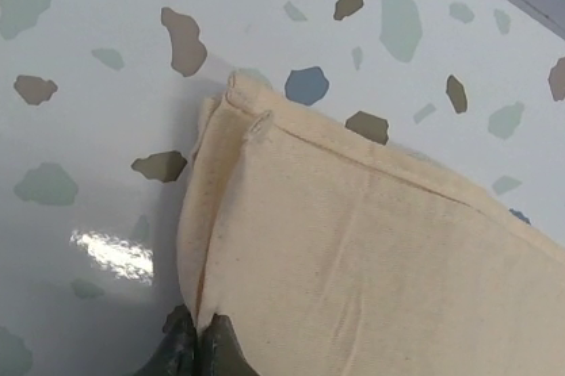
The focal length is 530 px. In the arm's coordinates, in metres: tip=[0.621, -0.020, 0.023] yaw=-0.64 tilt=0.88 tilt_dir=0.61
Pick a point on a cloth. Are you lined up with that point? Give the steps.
Cloth: at (399, 307)
Going straight down, the gripper lands at: (200, 318)
Gap right in the image ≈ 0.069 m
Gap up in the image ≈ 0.000 m
Image right, in the arm's axes = (cos(yaw), sin(yaw)) = (cos(-0.64), sin(-0.64)) = (0.802, -0.597)
Image up, in the arm's axes = (-sin(yaw), cos(yaw)) = (0.597, 0.802)
Move = gap right * image right + gap up * image up = 0.069 * (0.802, -0.597) + 0.000 * (0.597, 0.802) = (0.055, -0.041) m
Goal = tip + move = (0.621, -0.020) + (0.055, -0.041) = (0.676, -0.061) m
Length of the move = sqrt(0.055^2 + (-0.041)^2) = 0.069 m
Lined up (within 0.02 m)? 0.069 >= 0.02, so no
